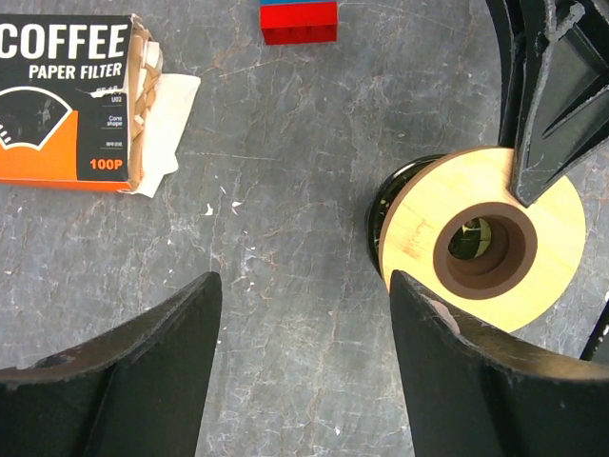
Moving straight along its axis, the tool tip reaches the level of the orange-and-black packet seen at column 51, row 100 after 0.203 metres.
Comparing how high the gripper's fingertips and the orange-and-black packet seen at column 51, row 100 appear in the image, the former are lower.
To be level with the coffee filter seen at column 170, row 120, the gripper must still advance 0.228 metres.
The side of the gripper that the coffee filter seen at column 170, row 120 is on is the left.
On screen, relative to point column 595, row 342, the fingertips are higher.
